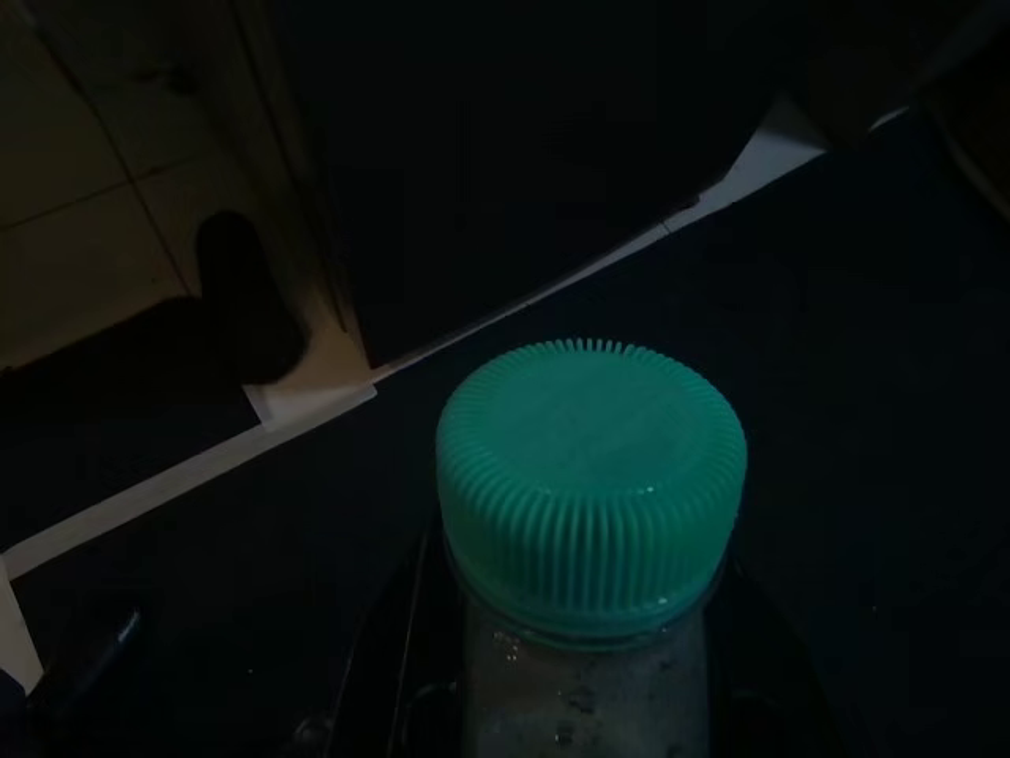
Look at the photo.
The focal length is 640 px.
The width of the green ribbed cap is 32 mm.
